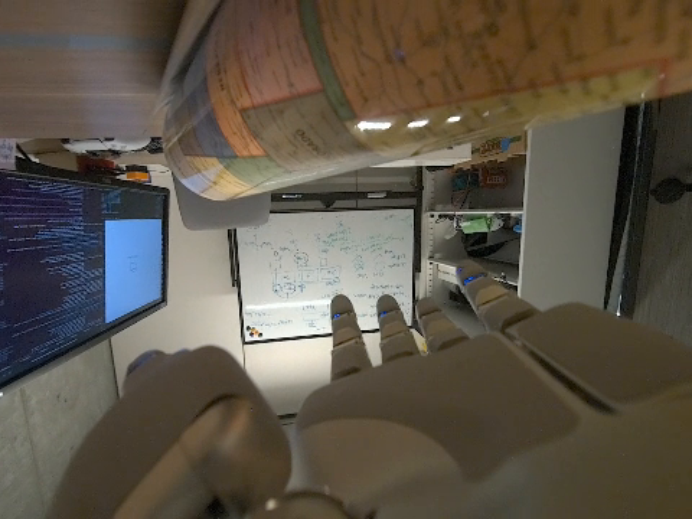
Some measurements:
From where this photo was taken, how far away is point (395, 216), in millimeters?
2126 mm
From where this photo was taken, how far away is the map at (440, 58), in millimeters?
75 mm
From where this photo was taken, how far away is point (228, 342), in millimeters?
2247 mm
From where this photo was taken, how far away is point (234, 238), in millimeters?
1908 mm
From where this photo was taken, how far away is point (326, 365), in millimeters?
2419 mm
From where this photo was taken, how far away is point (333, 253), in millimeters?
2066 mm
